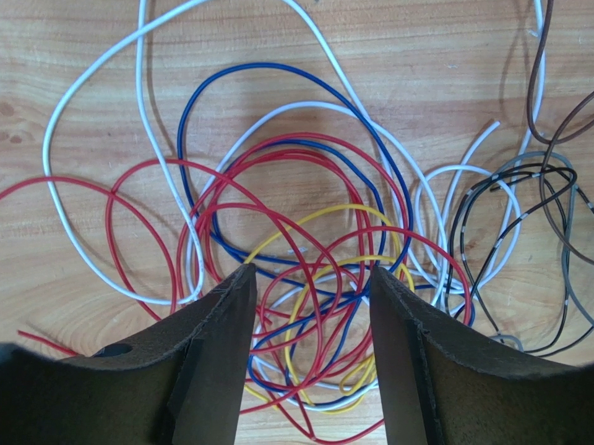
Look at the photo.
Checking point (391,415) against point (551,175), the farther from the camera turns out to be point (551,175).
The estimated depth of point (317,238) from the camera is 179 mm.
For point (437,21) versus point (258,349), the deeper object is point (258,349).
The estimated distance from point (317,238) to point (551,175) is 107 mm.
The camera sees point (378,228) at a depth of 169 mm.
